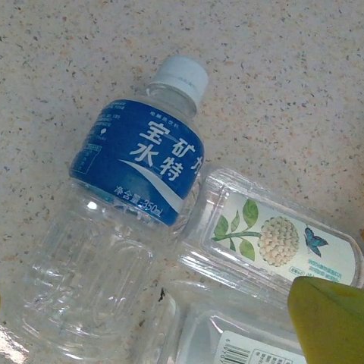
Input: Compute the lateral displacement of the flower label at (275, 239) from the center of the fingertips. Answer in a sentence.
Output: The left/right displacement of the flower label at (275, 239) relative to the tool tip is 2.6 inches right.
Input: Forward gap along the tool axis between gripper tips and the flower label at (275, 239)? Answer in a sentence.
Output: The fingertips would draw even with the flower label at (275, 239) after a forward move of 2.0 inches.
